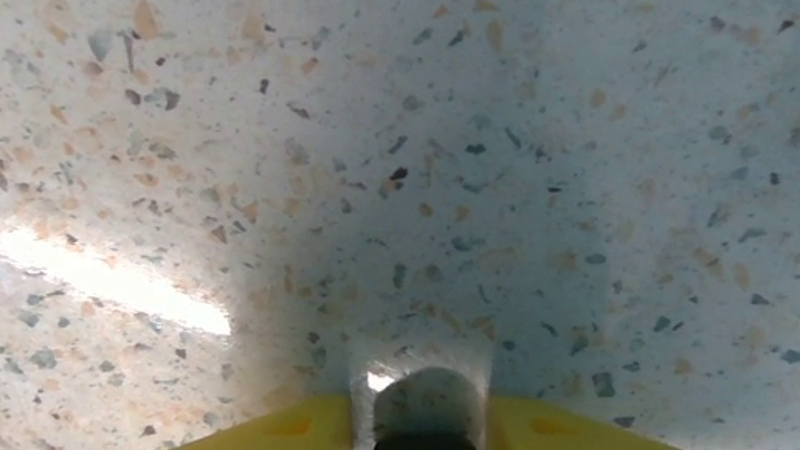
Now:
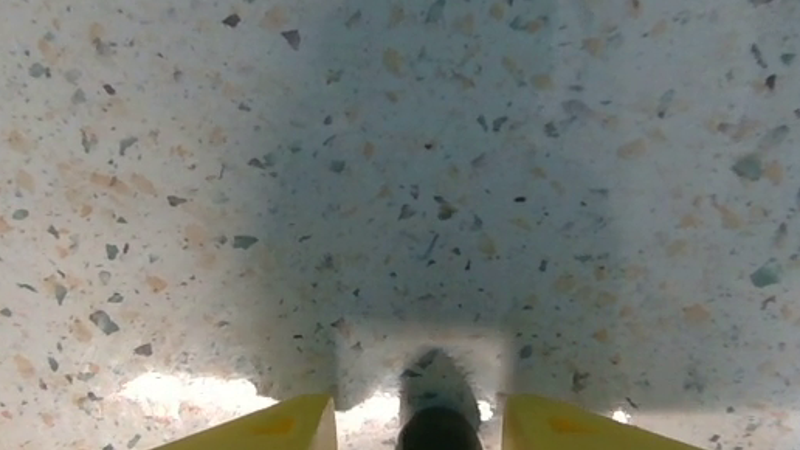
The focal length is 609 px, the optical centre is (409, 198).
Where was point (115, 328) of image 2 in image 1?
[611, 393]
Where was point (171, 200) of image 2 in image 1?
[754, 299]
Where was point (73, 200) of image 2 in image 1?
[660, 265]
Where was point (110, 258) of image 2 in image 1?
[656, 330]
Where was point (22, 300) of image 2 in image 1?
[535, 339]
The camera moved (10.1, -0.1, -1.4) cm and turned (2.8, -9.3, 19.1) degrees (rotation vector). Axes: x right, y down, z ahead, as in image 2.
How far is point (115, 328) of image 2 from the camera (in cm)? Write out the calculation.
Match in image 1: (611, 393)
Lens distortion: small
Corrected for the turn = (611, 393) rotated by (-2.8, 9.3, -19.1) degrees = (795, 341)
Shift in x = 795 - 115 = 680 px
Pixels from centre = 795 - 409 = 386 px
Depth = (focal length * move right - pixels from centre * move ahead) / shift = (609 * 10.1 - 386 * (-1.4)) / 680 = (6150.9 - (-540.4)) / 680 = 6691.3 / 680 = 9.8 cm
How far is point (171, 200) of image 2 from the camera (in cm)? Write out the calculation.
Match in image 1: (754, 299)
Lens distortion: small
Corrected for the turn = (754, 299) rotated by (-2.8, 9.3, -19.1) degrees = (922, 192)
Shift in x = 922 - 171 = 751 px
Pixels from centre = 922 - 409 = 513 px
Depth = (focal length * move right - pixels from centre * move ahead) / shift = (609 * 10.1 - 513 * (-1.4)) / 751 = (6150.9 - (-718.2)) / 751 = 6869.1 / 751 = 9.1 cm
